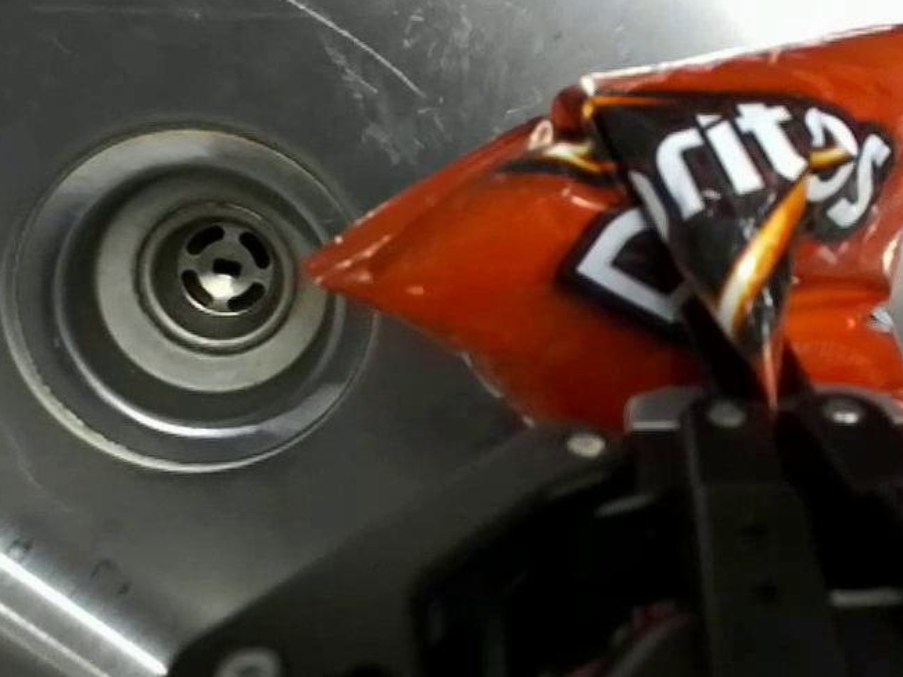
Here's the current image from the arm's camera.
If the basin at (x=81, y=18) were pushed to the right in the image, would it end up nearer the photo's centre?
yes
For a person standing where the camera is and facing the same way, which hand, left or right, is nearer to the round drain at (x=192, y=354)?
left
